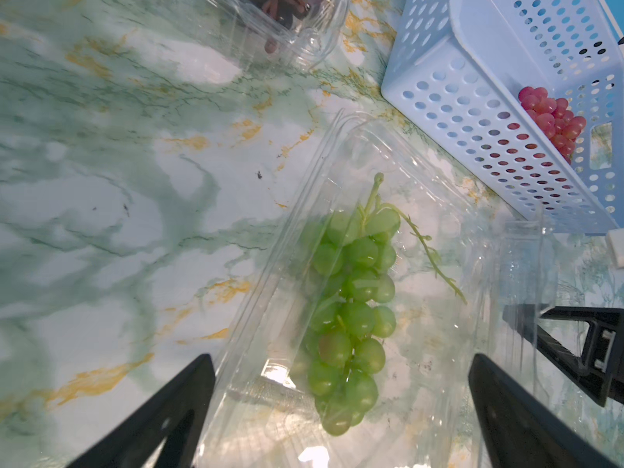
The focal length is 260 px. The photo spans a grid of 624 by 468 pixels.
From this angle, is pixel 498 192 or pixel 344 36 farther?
pixel 498 192

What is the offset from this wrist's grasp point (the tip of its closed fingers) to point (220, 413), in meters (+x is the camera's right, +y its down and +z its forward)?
(-0.060, 0.049, 0.061)

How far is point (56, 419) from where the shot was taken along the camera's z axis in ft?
0.431

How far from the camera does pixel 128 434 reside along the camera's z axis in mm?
70

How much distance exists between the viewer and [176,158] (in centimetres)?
15.4

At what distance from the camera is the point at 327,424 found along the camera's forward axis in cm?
16.7

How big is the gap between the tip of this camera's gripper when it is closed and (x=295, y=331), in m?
0.086

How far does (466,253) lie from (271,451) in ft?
0.769

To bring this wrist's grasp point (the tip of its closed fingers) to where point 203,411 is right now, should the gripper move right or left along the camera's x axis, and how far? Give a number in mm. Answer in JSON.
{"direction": "left", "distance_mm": 48}

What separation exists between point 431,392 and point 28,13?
34.4cm

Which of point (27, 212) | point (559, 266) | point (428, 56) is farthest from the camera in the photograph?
point (559, 266)

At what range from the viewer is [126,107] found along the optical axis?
0.145 metres

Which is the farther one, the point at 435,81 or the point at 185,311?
the point at 435,81

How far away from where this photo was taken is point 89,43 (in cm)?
13.9

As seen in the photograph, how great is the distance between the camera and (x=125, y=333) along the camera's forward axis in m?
0.142

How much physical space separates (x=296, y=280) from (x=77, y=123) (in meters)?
0.139

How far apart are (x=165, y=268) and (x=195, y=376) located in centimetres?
7.2

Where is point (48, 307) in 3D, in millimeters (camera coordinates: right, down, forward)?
(-116, 30, 131)

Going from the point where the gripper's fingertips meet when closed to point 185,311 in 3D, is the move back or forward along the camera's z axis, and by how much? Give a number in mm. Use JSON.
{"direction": "forward", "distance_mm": 56}

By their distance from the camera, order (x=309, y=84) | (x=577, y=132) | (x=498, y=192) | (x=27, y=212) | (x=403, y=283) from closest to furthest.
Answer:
(x=27, y=212)
(x=309, y=84)
(x=403, y=283)
(x=498, y=192)
(x=577, y=132)

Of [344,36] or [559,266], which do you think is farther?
[559,266]

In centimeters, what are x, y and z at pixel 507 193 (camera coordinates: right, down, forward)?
(22.4, -4.4, 27.9)

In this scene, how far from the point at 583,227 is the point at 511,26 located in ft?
0.886

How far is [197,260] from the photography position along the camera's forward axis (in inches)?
6.15

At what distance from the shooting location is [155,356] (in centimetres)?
14.7

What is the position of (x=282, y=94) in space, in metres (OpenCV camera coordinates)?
(-0.020, -0.092, 0.182)

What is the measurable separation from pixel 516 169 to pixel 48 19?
0.342 metres
